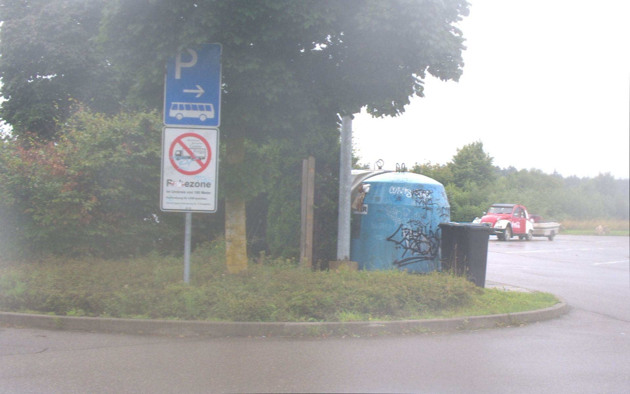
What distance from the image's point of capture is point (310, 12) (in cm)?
1144

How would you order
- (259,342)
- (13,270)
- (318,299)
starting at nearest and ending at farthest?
(259,342), (318,299), (13,270)

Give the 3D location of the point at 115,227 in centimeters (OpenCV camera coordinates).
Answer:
(-282, 49, 1608)

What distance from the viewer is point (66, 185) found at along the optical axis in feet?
52.2

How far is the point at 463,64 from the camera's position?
39.9 feet

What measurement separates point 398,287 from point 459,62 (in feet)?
8.25

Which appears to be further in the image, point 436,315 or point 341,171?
point 341,171

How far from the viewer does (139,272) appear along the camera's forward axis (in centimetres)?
1352

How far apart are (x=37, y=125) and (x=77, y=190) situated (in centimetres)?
691

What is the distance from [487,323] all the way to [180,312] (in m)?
3.20

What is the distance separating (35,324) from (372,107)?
4.86m

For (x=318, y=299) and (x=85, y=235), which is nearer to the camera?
(x=318, y=299)

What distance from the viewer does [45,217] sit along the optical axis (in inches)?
613

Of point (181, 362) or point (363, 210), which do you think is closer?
point (181, 362)

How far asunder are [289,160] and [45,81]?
8.35m

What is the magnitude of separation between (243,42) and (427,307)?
135 inches

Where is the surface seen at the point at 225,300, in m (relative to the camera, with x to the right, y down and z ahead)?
(-0.89, 1.09, 11.39)

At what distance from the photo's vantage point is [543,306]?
14.0 metres

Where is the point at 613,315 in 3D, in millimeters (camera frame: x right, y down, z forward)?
(3821, 1550, 14309)

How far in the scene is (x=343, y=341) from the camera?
35.7ft

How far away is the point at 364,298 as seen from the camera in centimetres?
1173

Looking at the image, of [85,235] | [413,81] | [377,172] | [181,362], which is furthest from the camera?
[377,172]

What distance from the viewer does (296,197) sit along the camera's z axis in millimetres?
16701
